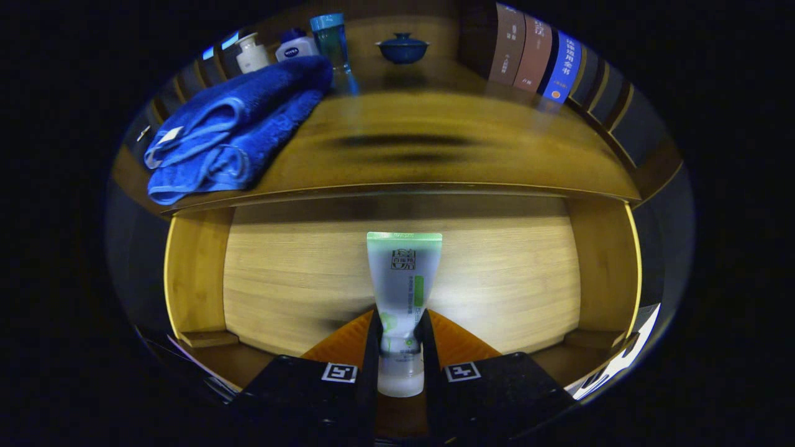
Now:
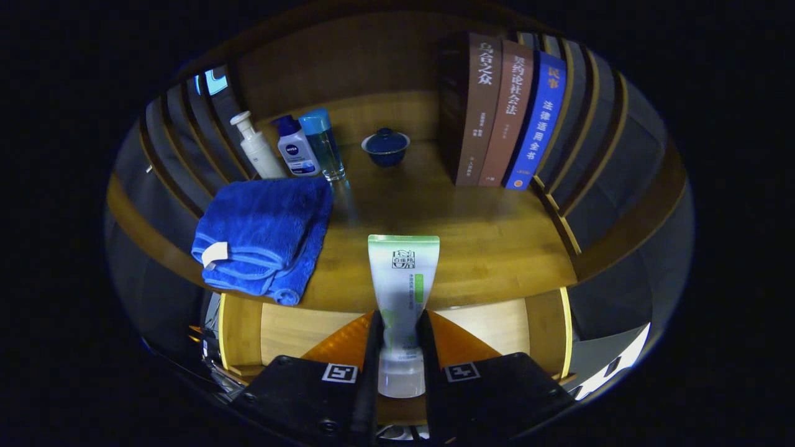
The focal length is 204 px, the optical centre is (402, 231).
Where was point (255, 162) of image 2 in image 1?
[246, 68]
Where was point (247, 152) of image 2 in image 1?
[240, 62]
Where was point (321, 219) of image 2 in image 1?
[316, 88]
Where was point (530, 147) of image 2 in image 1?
[564, 63]
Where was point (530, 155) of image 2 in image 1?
[565, 70]
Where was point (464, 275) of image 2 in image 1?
[533, 152]
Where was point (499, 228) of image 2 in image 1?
[551, 121]
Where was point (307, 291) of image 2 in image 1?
[269, 172]
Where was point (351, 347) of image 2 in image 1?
on the gripper
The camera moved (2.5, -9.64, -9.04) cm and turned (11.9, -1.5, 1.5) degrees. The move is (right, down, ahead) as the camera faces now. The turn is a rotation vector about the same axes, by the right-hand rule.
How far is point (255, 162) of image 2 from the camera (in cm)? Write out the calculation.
In image 1: (246, 68)
Lens distortion: too large to triangulate
Depth: about 24.4 cm
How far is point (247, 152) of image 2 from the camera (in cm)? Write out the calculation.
In image 1: (240, 62)
Lens distortion: too large to triangulate
Depth: about 22.3 cm
